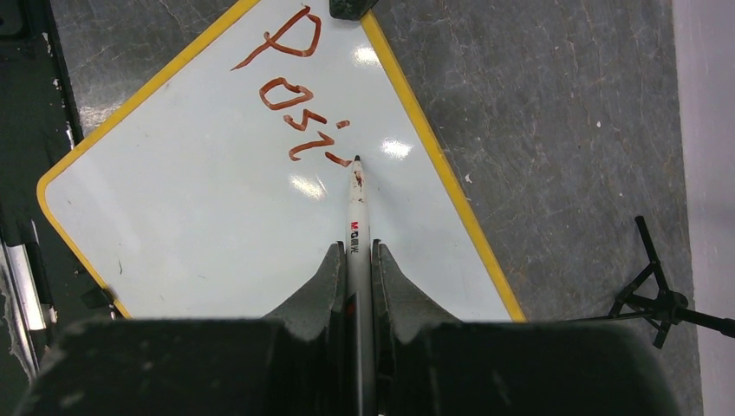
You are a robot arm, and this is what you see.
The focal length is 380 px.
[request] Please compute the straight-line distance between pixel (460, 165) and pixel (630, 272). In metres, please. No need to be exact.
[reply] about 0.30 m
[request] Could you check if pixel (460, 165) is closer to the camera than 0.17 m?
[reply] nope
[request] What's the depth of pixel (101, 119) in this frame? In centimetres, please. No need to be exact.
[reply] about 31 cm
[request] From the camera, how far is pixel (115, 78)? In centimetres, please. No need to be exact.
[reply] about 31 cm
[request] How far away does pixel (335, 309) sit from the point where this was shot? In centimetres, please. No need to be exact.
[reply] about 8 cm
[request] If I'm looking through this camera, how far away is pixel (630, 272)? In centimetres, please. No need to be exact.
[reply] about 50 cm
